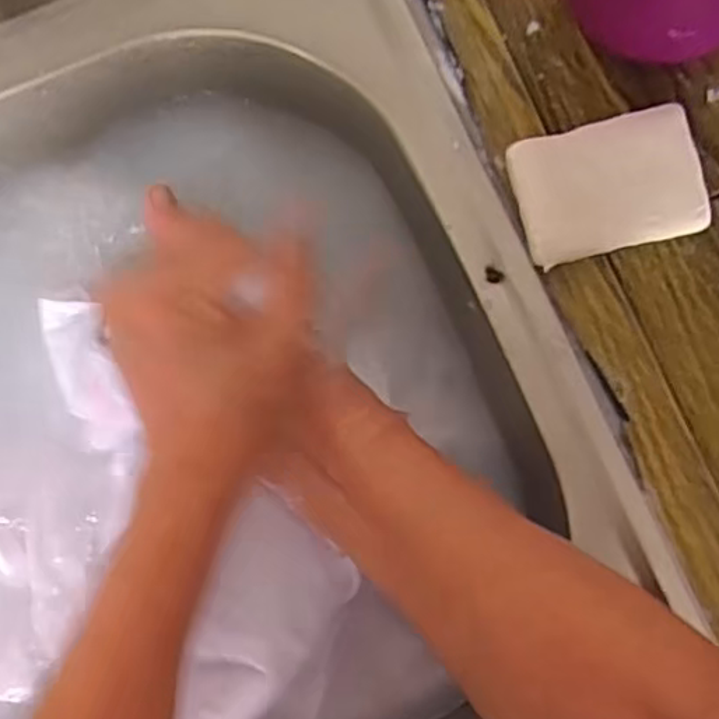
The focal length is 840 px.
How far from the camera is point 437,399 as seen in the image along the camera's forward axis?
0.419 metres

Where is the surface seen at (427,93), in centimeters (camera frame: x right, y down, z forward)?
(2.9, -11.6, 39.4)

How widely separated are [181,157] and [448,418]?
18.6 centimetres

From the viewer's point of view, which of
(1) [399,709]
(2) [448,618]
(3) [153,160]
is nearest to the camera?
(2) [448,618]

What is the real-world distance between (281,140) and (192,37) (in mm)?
64

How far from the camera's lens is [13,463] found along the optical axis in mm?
395

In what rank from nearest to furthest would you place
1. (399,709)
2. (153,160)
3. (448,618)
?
(448,618)
(399,709)
(153,160)

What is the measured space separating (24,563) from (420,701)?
7.90 inches

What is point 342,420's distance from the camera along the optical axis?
34.6cm

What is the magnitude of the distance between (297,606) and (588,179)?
0.737 ft

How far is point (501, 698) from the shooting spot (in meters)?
0.313

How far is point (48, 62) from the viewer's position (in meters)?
0.392

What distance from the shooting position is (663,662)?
28.7cm

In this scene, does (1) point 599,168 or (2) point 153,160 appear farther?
(2) point 153,160

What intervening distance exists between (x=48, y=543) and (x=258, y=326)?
0.167 m

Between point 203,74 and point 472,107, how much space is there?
128 millimetres

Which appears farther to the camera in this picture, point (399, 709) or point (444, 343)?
point (444, 343)

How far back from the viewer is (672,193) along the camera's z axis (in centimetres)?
37.9

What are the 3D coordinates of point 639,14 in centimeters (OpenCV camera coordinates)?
(12.0, -14.7, 39.5)

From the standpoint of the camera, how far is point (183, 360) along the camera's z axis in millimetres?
301

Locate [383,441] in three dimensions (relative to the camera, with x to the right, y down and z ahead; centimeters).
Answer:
(1.0, 3.4, 34.2)

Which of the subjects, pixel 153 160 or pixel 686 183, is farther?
pixel 153 160

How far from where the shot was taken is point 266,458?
344 millimetres
